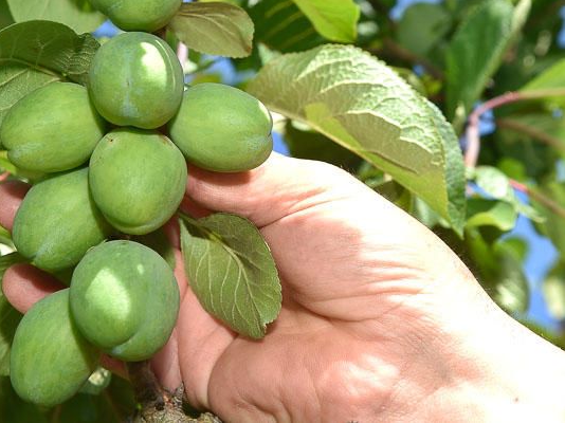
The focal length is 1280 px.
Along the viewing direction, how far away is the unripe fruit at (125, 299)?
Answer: approximately 37.9 cm
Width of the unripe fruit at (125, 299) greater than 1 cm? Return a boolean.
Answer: true
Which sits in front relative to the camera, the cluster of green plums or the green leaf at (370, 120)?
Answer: the cluster of green plums
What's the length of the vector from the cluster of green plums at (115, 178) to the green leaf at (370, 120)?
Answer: approximately 11.6 cm
